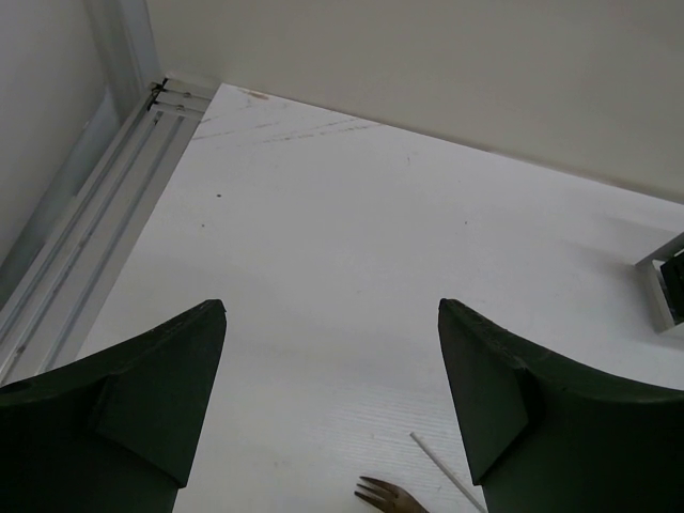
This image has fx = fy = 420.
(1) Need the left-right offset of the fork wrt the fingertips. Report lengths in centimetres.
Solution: Right by 4.4 centimeters
